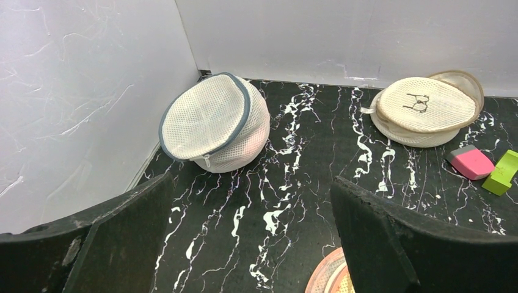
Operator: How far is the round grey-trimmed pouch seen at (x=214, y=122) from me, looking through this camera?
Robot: 42 cm
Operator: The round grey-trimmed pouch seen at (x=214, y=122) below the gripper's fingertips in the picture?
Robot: no
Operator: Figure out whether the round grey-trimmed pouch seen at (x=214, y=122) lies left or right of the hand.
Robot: left
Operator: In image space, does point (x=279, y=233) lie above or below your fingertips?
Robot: below
